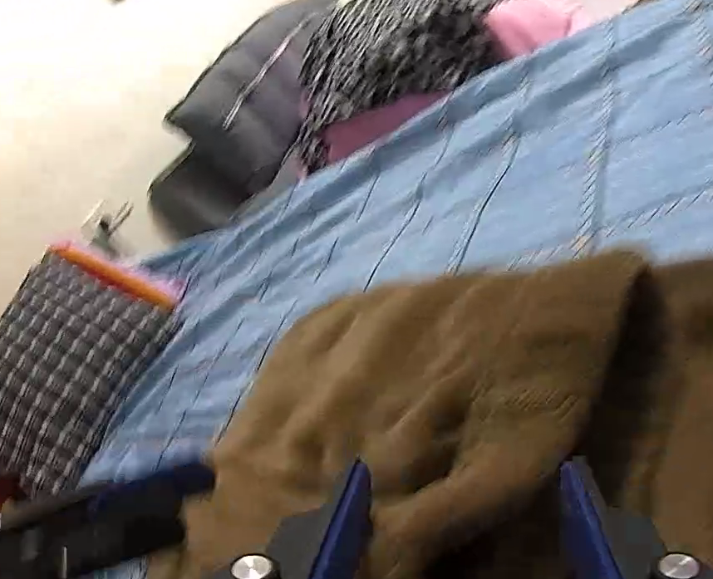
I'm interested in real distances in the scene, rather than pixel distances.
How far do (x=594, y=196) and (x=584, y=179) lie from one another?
0.110 ft

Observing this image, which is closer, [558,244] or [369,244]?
[558,244]

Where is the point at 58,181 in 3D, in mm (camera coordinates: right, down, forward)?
(-921, -343, 1352)

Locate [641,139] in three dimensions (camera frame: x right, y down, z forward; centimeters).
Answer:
(24.4, -14.1, 39.2)

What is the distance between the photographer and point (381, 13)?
1262 mm

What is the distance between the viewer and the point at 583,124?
0.488 metres

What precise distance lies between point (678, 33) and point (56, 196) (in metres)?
1.537

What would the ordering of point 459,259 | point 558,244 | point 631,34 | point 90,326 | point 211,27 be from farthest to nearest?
point 211,27 > point 90,326 > point 631,34 > point 459,259 > point 558,244

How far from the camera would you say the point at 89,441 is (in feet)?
2.517

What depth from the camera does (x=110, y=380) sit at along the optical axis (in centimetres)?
83.9

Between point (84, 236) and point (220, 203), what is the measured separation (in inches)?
18.29

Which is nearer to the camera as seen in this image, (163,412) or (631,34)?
(631,34)

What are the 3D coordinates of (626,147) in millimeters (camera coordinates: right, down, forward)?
(232, -133, 399)

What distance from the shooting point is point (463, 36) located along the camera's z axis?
1.038 metres

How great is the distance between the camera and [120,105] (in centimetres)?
159.9

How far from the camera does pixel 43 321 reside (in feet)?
2.795

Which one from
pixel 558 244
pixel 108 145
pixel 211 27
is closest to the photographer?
pixel 558 244

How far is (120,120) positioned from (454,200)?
148.2 centimetres

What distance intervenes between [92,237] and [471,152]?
3.956 feet

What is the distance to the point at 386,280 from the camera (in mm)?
521

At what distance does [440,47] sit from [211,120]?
0.795 m

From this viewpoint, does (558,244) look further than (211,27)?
No

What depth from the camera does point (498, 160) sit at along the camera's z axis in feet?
1.840
